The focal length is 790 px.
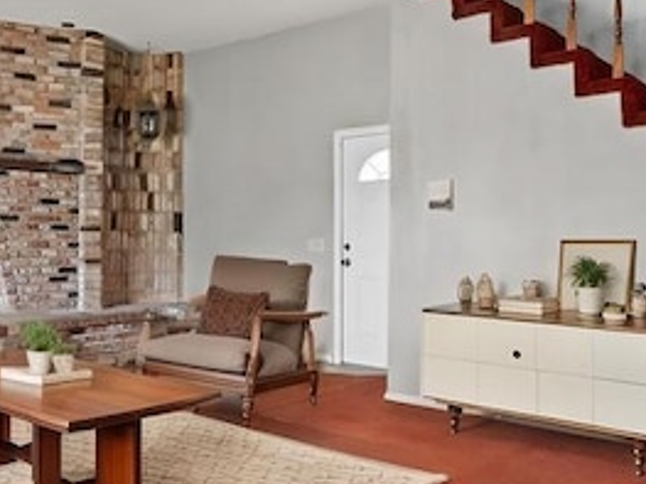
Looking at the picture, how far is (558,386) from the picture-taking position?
4127 millimetres

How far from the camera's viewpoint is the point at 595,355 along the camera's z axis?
402 cm

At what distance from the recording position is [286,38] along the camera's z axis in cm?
667

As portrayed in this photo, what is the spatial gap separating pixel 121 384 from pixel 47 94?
12.9 ft

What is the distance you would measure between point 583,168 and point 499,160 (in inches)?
18.1

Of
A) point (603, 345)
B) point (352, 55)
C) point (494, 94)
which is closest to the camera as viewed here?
point (603, 345)

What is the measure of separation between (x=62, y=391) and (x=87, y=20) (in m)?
4.03

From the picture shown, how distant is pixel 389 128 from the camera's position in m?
5.55

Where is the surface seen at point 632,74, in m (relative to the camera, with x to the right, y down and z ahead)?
(1.68, -0.94, 4.83)

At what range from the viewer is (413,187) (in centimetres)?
519

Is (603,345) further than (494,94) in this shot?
No

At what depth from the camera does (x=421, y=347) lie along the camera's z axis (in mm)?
5062

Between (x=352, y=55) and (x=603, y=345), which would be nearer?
(x=603, y=345)

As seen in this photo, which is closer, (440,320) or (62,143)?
(440,320)

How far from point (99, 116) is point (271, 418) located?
337cm

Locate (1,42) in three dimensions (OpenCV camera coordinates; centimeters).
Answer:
(-263, -163, 604)

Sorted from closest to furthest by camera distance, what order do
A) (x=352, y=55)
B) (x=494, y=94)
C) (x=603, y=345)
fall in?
1. (x=603, y=345)
2. (x=494, y=94)
3. (x=352, y=55)

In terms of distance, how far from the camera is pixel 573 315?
14.3ft

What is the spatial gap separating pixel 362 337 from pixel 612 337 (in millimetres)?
2615

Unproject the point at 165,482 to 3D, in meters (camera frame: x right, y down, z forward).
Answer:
(-0.68, 1.02, 3.30)

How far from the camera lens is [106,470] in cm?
298

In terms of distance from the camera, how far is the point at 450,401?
448 centimetres

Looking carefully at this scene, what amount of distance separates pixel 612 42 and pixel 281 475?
3100 millimetres
